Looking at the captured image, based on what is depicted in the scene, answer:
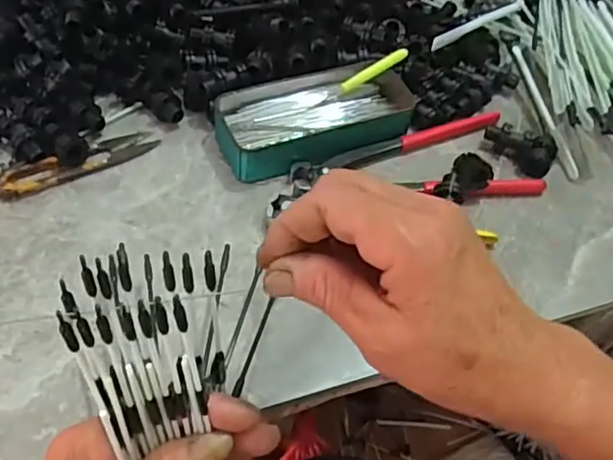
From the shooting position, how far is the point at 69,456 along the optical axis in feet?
0.85

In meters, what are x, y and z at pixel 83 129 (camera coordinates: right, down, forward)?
(-0.171, -0.077, 0.473)

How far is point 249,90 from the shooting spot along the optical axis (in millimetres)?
490

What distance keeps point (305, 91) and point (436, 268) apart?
31.7cm

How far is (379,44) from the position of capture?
0.54 m

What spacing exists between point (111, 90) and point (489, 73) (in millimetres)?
330

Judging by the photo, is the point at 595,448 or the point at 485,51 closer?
the point at 595,448

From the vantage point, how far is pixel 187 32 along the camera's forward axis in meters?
0.52

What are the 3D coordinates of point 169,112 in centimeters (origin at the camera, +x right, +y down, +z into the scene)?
(-10.8, -9.3, 48.7)

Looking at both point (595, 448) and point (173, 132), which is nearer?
point (595, 448)

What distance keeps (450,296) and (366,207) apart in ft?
0.15

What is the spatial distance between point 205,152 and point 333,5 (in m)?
0.19

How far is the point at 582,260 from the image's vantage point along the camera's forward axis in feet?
1.50

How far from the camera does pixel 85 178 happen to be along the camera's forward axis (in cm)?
45.6

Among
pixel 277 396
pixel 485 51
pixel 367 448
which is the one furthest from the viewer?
pixel 367 448

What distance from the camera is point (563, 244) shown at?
464mm

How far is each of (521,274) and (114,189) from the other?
0.30 meters

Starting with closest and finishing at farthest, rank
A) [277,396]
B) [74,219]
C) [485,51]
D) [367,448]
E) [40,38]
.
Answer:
[277,396] < [74,219] < [40,38] < [485,51] < [367,448]

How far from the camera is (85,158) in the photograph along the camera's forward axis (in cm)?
45.9

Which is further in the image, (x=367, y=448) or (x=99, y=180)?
(x=367, y=448)

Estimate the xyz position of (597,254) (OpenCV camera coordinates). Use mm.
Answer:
(221, 18, 463)

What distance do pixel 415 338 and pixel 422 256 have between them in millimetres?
32

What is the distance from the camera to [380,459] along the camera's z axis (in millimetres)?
1113
